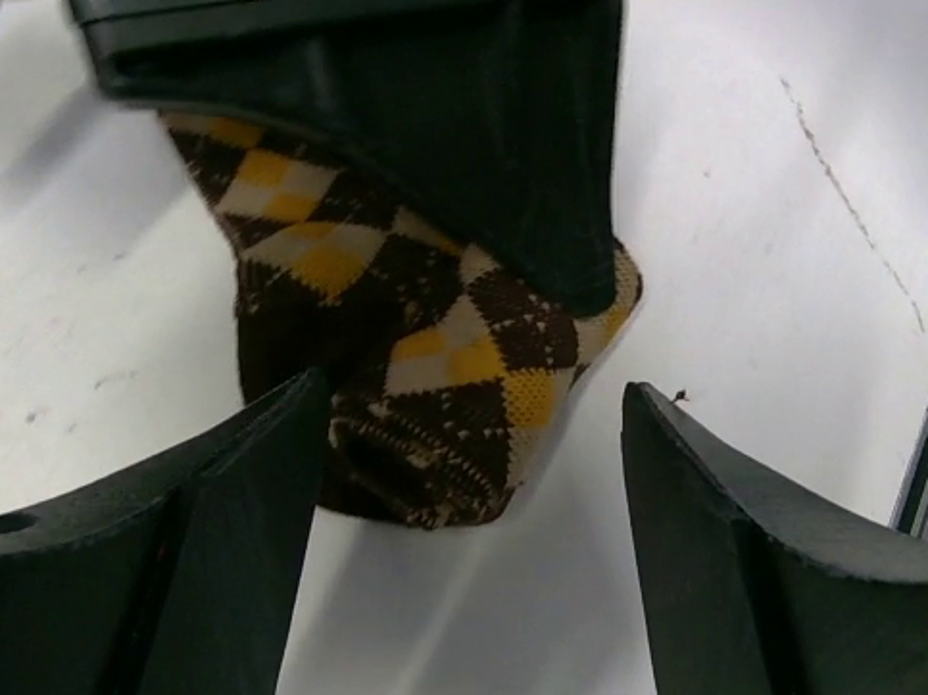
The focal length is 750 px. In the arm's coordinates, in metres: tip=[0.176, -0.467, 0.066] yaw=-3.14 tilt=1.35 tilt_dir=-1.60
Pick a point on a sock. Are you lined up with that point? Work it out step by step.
Sock: pixel (454, 367)
Where the gripper would land, going straight down: (459, 437)
Error right in the image ≈ -0.002 m
Error up in the image ≈ 0.018 m
Image right, in the arm's axes = (cos(yaw), sin(yaw)) = (cos(-3.14), sin(-3.14)) = (-1.000, -0.002)
Image up, in the arm's axes = (-sin(yaw), cos(yaw)) = (0.002, -1.000)
Move = error right · image right + error up · image up = -0.002 · (-1.000, -0.002) + 0.018 · (0.002, -1.000) = (0.002, -0.018) m
New position = tip + move = (0.176, -0.467) + (0.002, -0.018) = (0.178, -0.485) m
Distance to move = √(0.002² + (-0.018)²) = 0.018 m
Lined up (within 0.02 m)? 0.018 < 0.02, so yes
